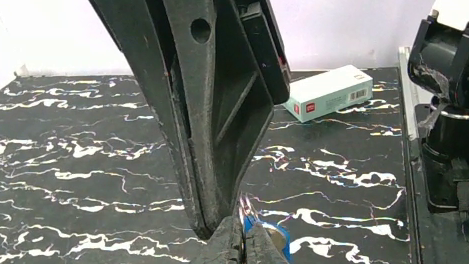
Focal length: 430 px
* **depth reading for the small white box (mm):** 580
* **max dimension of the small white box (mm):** 123
